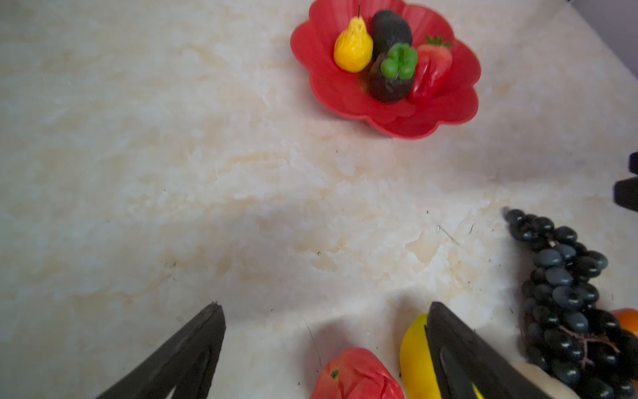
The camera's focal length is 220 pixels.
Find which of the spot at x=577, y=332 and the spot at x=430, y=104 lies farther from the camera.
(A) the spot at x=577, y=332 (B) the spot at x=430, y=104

(B)

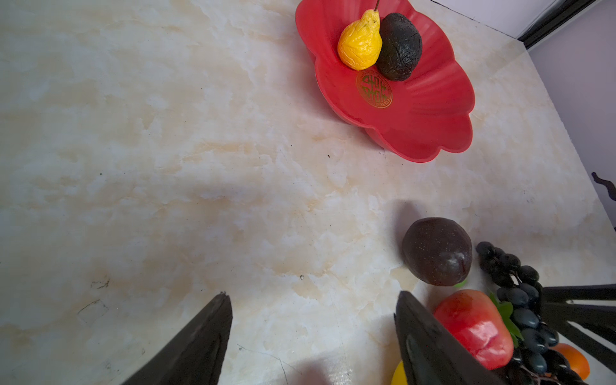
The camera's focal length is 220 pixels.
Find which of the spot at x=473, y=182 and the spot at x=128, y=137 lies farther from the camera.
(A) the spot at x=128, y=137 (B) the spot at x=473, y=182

(B)

